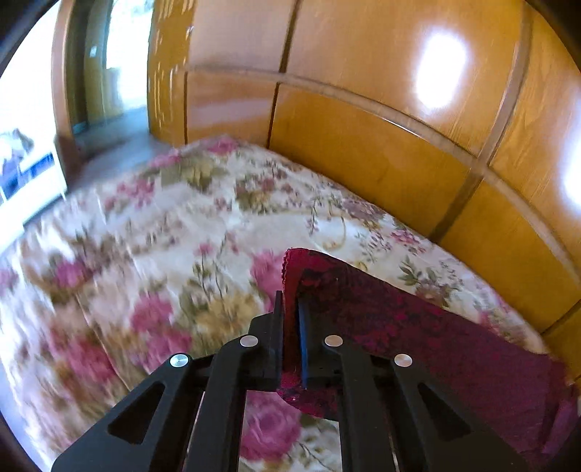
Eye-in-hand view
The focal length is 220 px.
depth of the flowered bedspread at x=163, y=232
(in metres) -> About 0.201 metres
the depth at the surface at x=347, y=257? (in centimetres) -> About 23.2 centimetres
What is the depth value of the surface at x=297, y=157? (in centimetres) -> About 43.6 centimetres
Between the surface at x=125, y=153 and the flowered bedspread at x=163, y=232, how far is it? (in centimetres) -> About 211.6 centimetres
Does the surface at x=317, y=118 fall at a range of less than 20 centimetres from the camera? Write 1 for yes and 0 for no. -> 0
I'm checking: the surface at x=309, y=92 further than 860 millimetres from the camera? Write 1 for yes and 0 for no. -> 0
